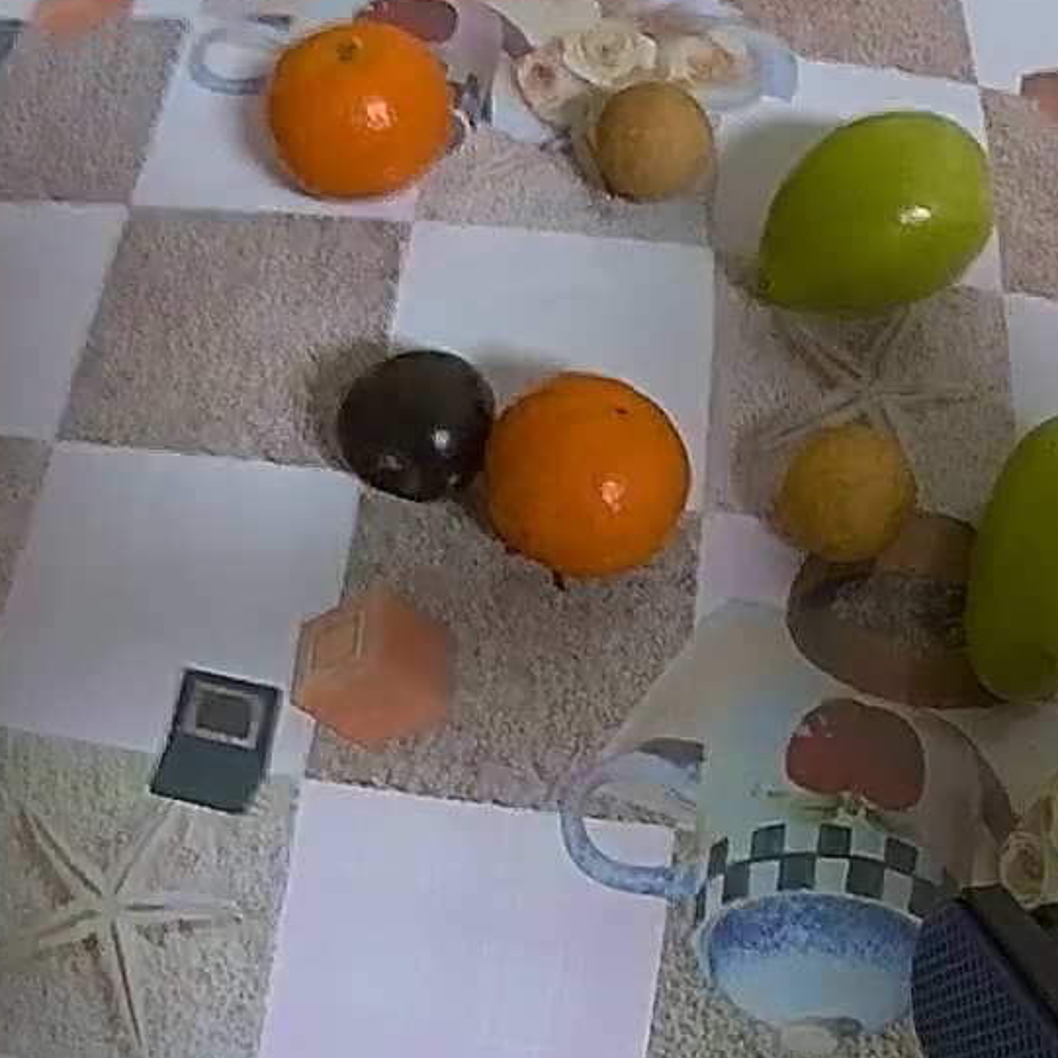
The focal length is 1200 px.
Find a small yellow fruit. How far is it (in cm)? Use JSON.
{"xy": [845, 503], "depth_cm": 20.2}
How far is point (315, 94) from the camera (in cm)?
23.3
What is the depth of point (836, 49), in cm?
26.4
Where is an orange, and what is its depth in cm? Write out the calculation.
Location: (583, 468)
Endpoints: (484, 476), (689, 476)
Apparent size = 689 − 484 = 205 px
Real size ≈ 3.5 cm
Depth = focal length × real size ÷ apparent size = 1200 × 3.5 ÷ 205 = 20.5 cm
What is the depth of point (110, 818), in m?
0.212
